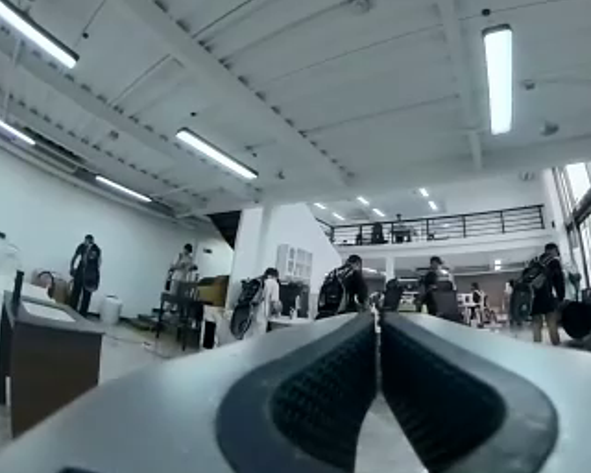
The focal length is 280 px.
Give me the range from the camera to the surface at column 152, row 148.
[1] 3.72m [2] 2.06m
1
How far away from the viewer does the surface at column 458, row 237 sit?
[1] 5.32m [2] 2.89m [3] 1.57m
1
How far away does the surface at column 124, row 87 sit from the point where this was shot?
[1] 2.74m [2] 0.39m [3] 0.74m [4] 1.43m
1
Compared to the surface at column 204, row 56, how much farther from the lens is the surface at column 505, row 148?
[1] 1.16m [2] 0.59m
2
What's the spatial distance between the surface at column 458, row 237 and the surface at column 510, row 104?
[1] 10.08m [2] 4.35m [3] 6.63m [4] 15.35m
2
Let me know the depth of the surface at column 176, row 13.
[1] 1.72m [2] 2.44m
1
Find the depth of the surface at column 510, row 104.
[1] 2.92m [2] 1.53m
2
